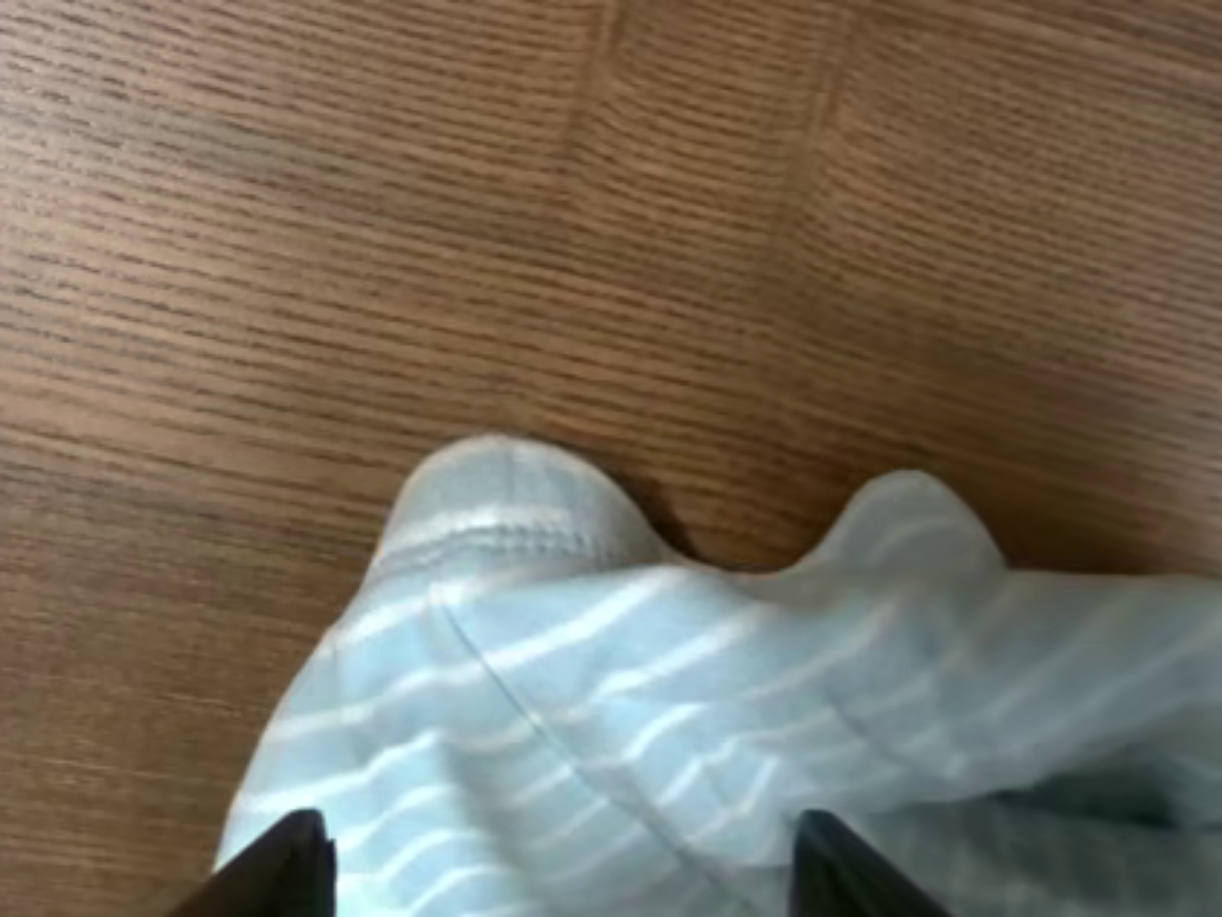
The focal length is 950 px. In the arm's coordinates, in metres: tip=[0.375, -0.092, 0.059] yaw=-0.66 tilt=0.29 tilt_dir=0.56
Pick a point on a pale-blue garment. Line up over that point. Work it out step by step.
Pale-blue garment: at (579, 709)
Where the gripper would land: (529, 664)
Error right in the picture ≈ 0.009 m
Error up in the picture ≈ -0.010 m
Picture right, in the arm's axes = (cos(yaw), sin(yaw)) = (cos(-0.66), sin(-0.66)) = (0.790, -0.613)
Picture up, in the arm's axes = (-sin(yaw), cos(yaw)) = (0.613, 0.790)
Move = error right * picture right + error up * picture up = 0.009 * (0.790, -0.613) + (-0.010) * (0.613, 0.790) = (0.001, -0.013) m
Goal = tip + move = (0.375, -0.092) + (0.001, -0.013) = (0.376, -0.105) m
Distance to move = sqrt(0.001^2 + (-0.013)^2) = 0.013 m
Lined up already (within 0.02 m)? 0.013 < 0.02, so yes
